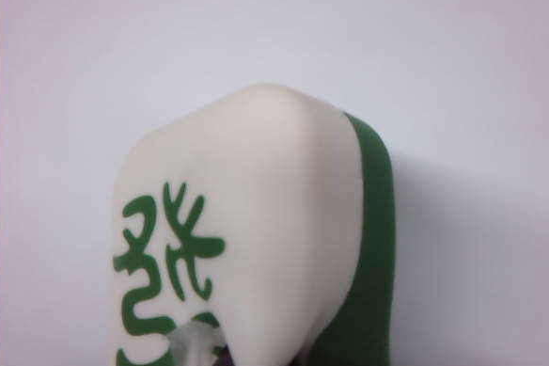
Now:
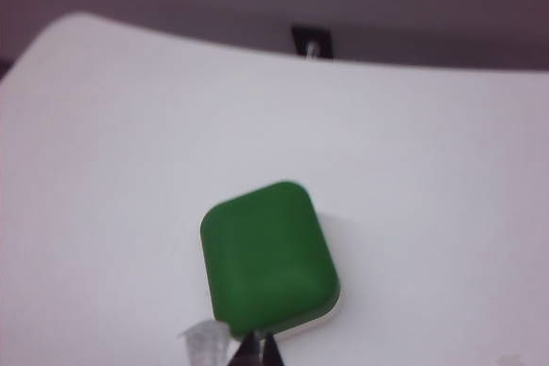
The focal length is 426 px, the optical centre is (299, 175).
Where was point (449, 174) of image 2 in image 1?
[482, 132]
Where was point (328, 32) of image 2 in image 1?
out of view
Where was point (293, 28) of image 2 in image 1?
out of view
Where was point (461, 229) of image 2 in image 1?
[495, 262]
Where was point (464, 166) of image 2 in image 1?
[517, 112]
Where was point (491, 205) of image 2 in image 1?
out of view
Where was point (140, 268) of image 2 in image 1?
out of view
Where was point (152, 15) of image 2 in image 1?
out of view
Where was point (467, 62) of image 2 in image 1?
out of view
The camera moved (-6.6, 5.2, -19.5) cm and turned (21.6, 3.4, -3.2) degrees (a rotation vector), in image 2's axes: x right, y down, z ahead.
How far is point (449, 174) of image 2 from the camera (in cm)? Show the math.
In image 1: (482, 132)
Lens distortion: small
Without the rotation = (482, 132) rotated by (-21.6, -3.4, 3.2) degrees = (456, 305)
Disparity in y = 305 − 174 = 131 px
Pixels from centre = 305 − 175 = 130 px
Depth = (focal length × move down − pixels from centre × move ahead) / disparity = (426 × 5.2 − 130 × (-19.5)) / 131 = (2215.2 − (-2535)) / 131 = 4750.2 / 131 = 36.3 cm
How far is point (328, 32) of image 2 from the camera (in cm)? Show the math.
In image 1: out of view, so can't triangulate
Depth ≈ 87.2 cm
